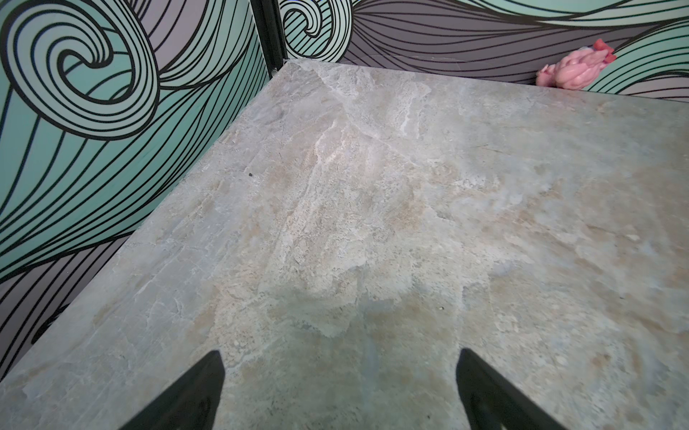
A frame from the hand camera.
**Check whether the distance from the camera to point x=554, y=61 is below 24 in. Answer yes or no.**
Yes.

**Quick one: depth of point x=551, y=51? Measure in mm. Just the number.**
316

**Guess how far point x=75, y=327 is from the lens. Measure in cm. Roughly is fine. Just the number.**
17

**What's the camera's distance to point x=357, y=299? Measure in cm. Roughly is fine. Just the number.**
17

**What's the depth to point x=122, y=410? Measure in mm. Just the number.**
139

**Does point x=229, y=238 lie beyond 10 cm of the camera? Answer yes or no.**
Yes.

